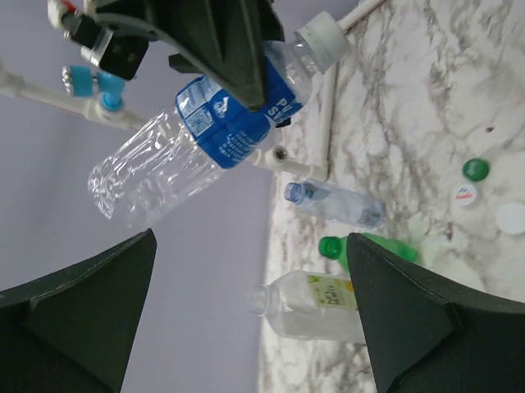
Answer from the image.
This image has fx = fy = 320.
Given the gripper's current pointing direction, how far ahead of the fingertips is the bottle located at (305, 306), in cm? 7.6
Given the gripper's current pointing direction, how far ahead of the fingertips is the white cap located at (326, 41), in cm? 11.5
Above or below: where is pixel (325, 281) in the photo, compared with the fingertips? below
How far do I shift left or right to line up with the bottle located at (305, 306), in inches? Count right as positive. 2.3
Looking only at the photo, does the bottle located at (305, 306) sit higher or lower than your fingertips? lower
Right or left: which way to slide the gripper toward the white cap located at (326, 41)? right
